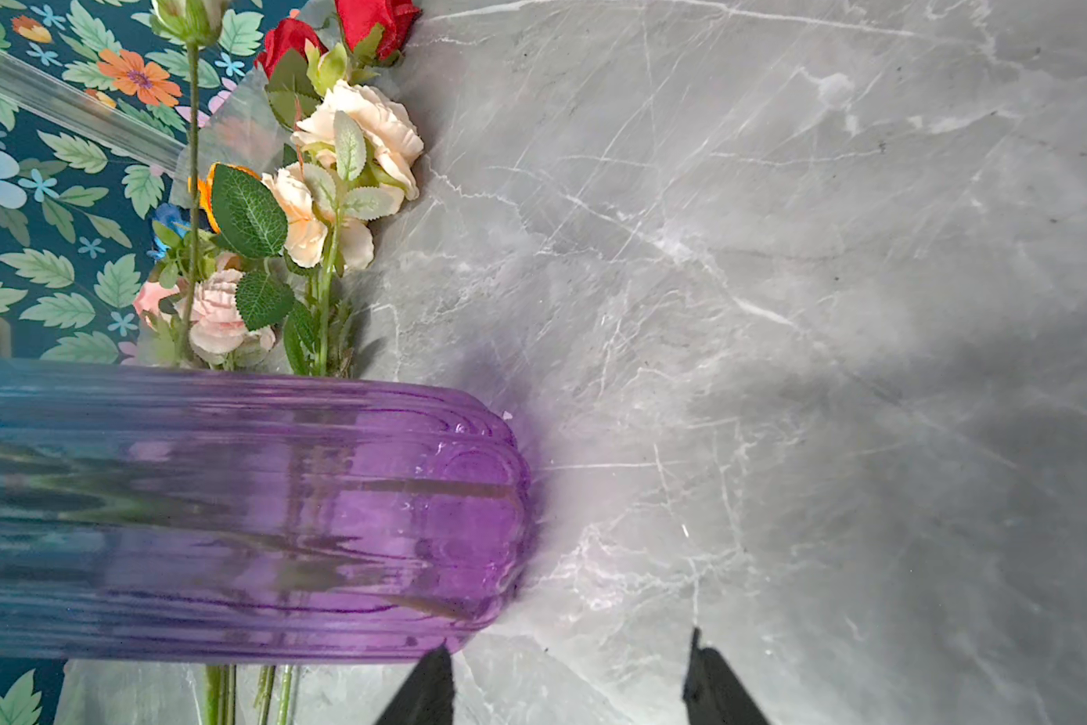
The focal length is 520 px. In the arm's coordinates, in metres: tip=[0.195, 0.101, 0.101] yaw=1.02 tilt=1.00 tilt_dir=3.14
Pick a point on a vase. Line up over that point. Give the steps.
Vase: at (386, 529)
Spot straight below the gripper: (749, 631)
Offset right in the picture ≈ -0.099 m
Offset up in the picture ≈ 0.030 m
Picture right, in the arm's axes = (cos(yaw), sin(yaw)) = (cos(1.02), sin(1.02)) = (0.523, 0.852)
Picture up, in the arm's axes = (-sin(yaw), cos(yaw)) = (-0.852, 0.523)
Move = offset right × picture right + offset up × picture up = -0.099 × (0.523, 0.852) + 0.030 × (-0.852, 0.523) = (-0.077, -0.069) m
Goal = tip + move = (0.195, 0.101) + (-0.077, -0.069) = (0.118, 0.032) m
Length of the move = √((-0.077)² + (-0.069)²) = 0.103 m
Lined up before moving (within 0.02 m)? 0.103 ≥ 0.02, so no
